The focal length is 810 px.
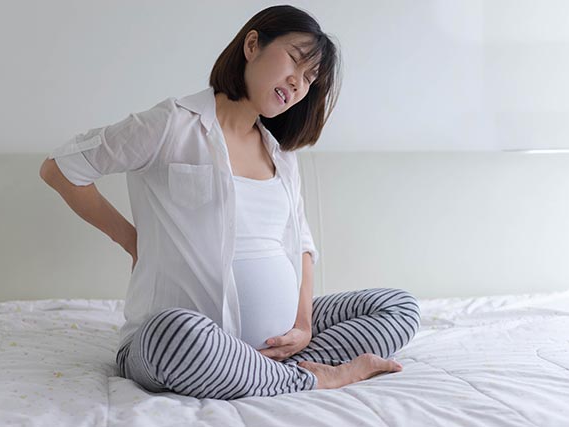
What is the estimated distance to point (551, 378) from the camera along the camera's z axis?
1179 mm

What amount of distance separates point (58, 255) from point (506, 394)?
3.73 ft

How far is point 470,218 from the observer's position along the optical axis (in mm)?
2061

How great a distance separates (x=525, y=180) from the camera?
210cm

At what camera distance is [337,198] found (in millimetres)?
2001

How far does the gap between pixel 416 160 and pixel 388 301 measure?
71cm

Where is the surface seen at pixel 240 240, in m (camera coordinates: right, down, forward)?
(-0.07, 0.04, 1.33)

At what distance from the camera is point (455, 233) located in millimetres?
2053

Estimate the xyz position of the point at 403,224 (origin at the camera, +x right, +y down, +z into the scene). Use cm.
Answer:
(30, 3, 203)

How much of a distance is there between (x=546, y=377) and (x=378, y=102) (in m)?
1.14

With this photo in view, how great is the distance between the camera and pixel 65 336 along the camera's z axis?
150 cm

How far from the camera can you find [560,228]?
2112 mm

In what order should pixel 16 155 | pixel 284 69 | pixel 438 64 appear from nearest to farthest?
pixel 284 69 < pixel 16 155 < pixel 438 64

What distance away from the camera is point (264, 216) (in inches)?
54.4

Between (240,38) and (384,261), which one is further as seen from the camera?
(384,261)

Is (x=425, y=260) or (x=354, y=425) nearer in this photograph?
(x=354, y=425)

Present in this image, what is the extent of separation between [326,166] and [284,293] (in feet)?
2.35

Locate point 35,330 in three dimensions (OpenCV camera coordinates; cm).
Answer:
(-48, 22, 155)

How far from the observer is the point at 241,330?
4.23 feet

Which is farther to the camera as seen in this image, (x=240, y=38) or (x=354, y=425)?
(x=240, y=38)

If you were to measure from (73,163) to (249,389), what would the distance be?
18.0 inches

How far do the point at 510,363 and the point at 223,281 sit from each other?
0.47m

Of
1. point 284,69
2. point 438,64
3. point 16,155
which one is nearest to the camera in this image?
point 284,69
